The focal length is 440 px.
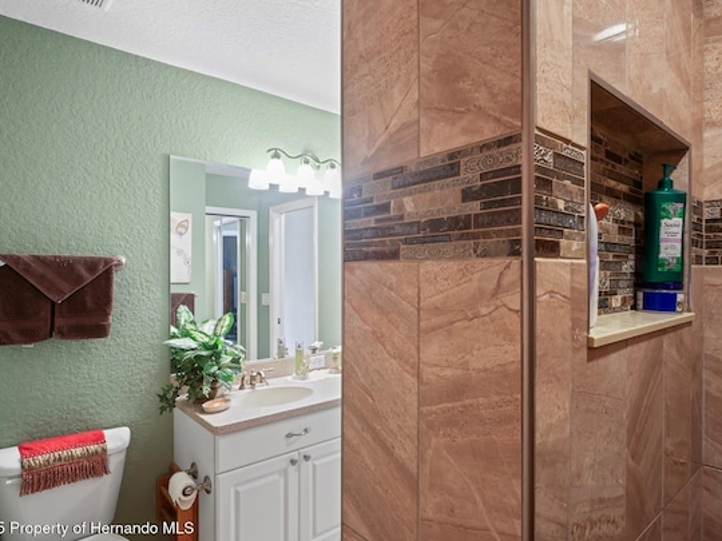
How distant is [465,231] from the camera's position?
0.61 meters

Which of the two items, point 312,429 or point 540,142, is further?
point 312,429

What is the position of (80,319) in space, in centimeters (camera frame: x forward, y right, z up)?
(186, -115, -20)

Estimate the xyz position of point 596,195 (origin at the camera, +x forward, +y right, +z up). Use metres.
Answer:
(1.05, 0.58, 0.18)

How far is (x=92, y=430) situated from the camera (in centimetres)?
192

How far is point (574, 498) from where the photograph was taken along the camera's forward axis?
623mm

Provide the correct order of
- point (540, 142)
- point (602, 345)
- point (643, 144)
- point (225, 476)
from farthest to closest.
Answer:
point (225, 476)
point (643, 144)
point (602, 345)
point (540, 142)

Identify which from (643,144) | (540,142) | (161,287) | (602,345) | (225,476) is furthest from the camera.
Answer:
(161,287)

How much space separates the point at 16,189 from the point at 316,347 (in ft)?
5.17

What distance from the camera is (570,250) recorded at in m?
0.61

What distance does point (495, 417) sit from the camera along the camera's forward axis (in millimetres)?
566

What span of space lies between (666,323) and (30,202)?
2.22 metres

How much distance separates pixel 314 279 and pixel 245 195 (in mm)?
641

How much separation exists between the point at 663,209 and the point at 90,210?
2135 millimetres

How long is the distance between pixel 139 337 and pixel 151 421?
40 cm

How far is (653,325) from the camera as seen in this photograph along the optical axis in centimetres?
88

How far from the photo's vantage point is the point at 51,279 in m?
1.81

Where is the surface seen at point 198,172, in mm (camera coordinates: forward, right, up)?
(2228, -808, 489)

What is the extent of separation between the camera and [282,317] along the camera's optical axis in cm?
257

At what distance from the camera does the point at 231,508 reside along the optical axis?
179cm

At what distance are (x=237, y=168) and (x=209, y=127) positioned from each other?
0.78ft

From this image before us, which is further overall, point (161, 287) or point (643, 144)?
point (161, 287)

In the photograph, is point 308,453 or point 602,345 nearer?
point 602,345
